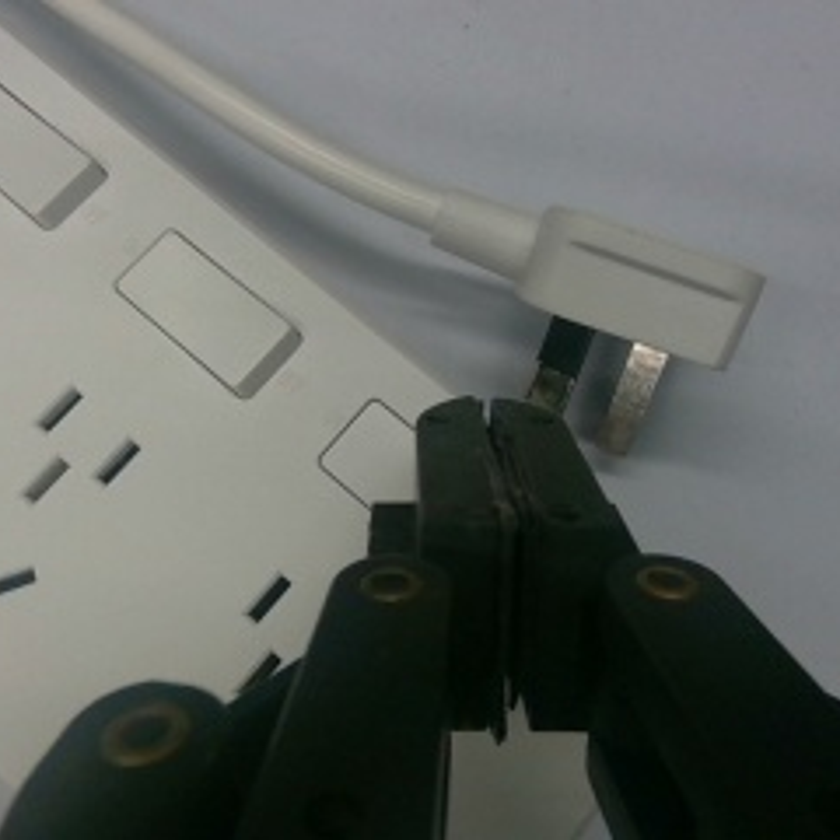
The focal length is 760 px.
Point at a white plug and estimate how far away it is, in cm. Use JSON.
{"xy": [645, 285], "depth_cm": 11.4}
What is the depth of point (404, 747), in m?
0.053
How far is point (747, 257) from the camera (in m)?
0.153
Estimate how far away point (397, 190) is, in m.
0.130
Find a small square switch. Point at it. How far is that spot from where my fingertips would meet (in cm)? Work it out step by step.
Where the fingertips would meet: at (475, 463), depth ≈ 11.2 cm
Small square switch: at (369, 453), depth ≈ 11.7 cm
Ahead = object depth − fingertip depth = 11.7 − 11.2 = 0.5 cm
Right of the fingertips ≈ -1.6 cm
Down from the fingertips ≈ -0.1 cm
Total distance = √(ahead² + right² + down²) = √(0.5² + (-1.6)² + (-0.1)²) = 1.7 cm
